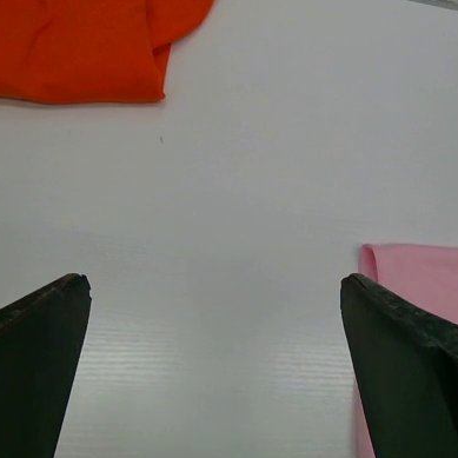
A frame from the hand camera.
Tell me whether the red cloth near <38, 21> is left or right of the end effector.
Left
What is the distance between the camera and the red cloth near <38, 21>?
Roughly 40.7 centimeters
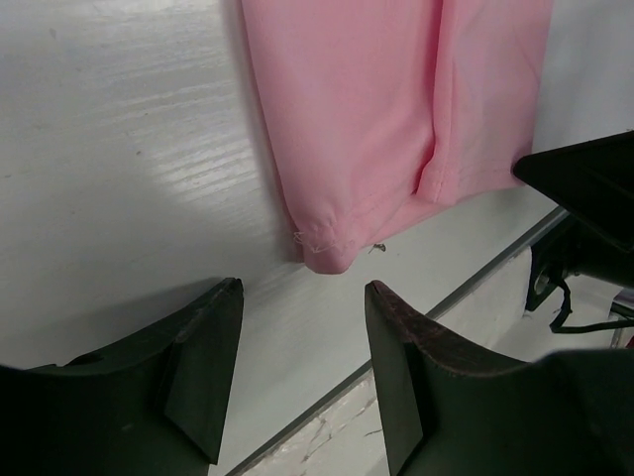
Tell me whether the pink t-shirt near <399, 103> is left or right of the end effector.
Right
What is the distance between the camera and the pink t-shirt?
Roughly 17.6 centimeters
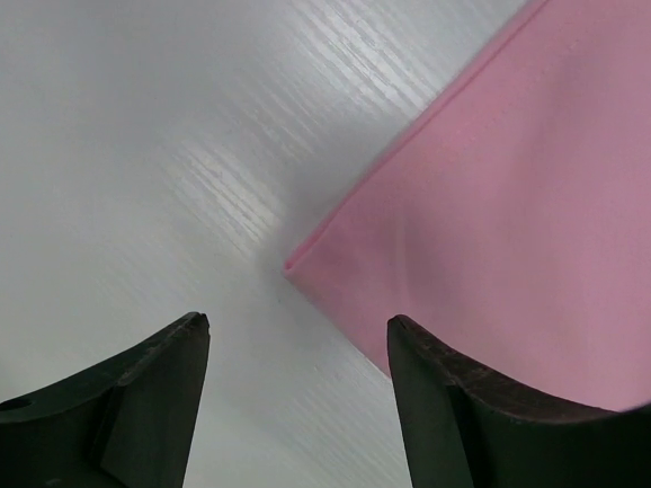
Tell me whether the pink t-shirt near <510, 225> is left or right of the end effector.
Right
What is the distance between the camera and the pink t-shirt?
Roughly 16.8 centimeters
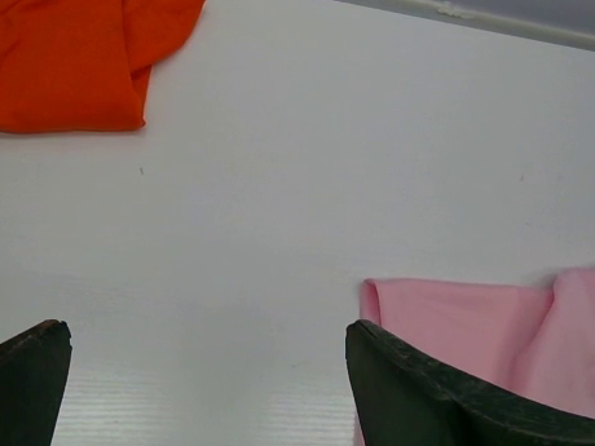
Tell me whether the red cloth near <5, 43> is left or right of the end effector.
Left
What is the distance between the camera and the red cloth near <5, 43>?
Roughly 40.6 centimeters
